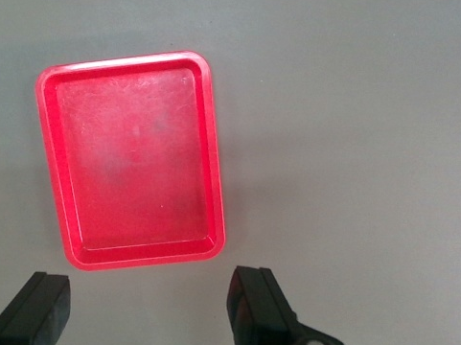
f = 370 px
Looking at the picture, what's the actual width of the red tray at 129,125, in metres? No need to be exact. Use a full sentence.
To fit around the red tray at 129,125, the fingers should spread 0.26 m.
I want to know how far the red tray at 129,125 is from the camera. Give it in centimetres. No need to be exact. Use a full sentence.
Seen from the camera, the red tray at 129,125 lies at a depth of 59 cm.
